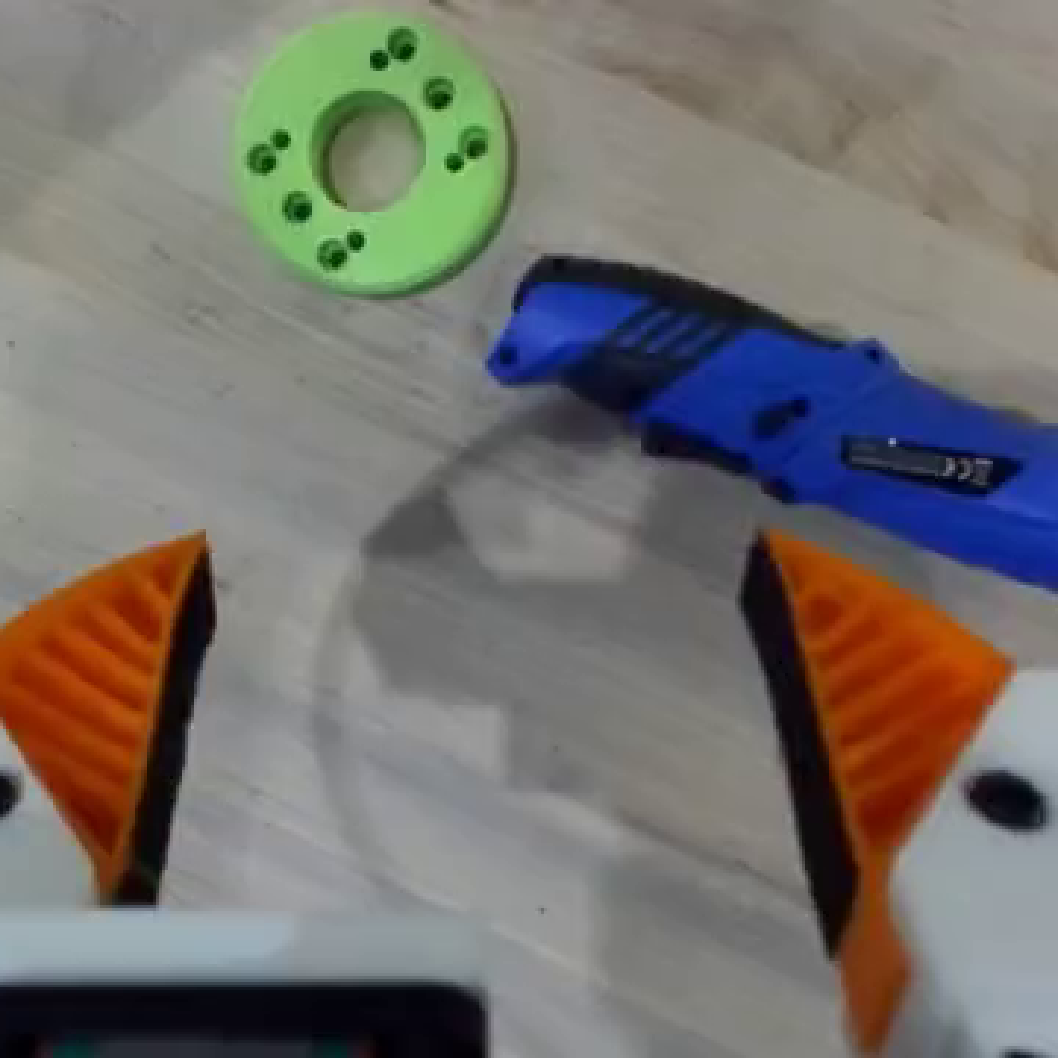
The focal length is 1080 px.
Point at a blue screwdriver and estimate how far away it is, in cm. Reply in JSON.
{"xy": [789, 407], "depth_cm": 31.6}
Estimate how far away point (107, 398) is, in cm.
37.7
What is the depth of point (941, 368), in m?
0.351
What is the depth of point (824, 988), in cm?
37.4
